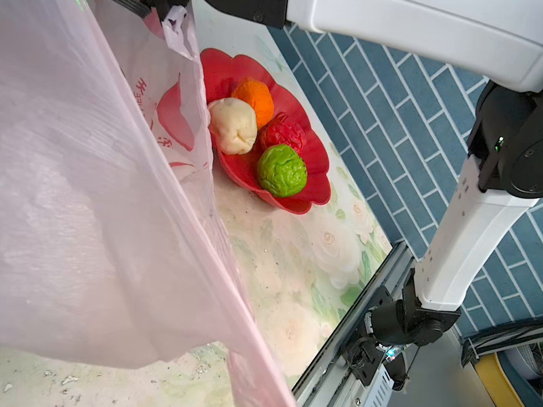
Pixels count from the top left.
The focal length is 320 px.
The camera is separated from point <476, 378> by 0.71 m.
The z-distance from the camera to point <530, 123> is 0.21 m.
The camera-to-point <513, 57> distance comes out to 0.20 m.
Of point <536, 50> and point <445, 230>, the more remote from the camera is point <445, 230>.
